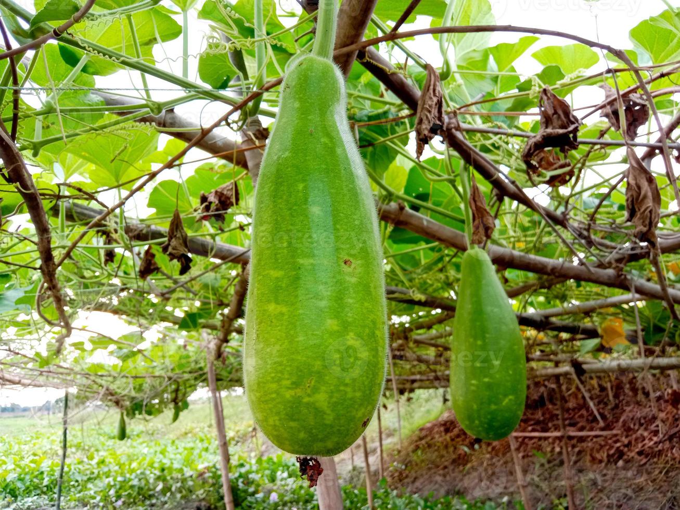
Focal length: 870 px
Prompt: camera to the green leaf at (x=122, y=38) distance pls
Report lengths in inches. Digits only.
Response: 42.2

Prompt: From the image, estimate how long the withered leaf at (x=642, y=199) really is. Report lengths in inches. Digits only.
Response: 4.7

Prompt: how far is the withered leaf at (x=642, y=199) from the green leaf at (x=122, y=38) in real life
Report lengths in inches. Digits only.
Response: 26.0

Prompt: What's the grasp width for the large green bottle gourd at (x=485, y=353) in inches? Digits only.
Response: 3.8

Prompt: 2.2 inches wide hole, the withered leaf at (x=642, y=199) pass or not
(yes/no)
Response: yes

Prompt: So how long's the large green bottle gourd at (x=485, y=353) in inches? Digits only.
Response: 10.3

